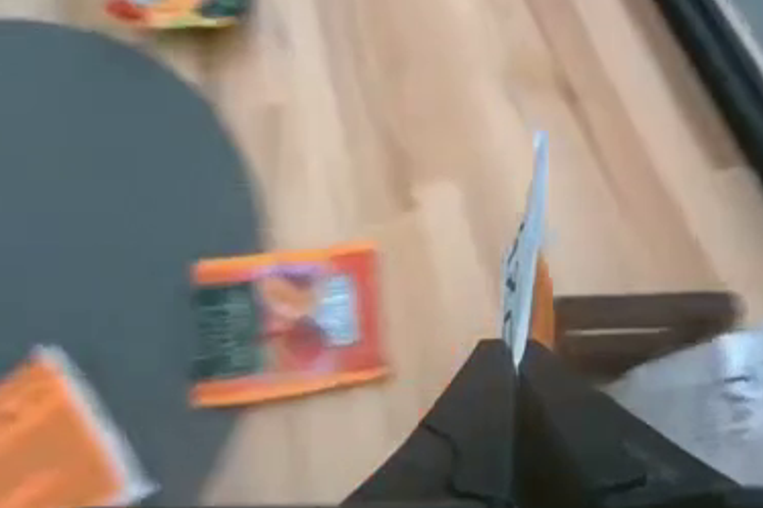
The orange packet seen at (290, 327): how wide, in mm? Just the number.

74

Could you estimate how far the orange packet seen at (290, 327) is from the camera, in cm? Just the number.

27.1

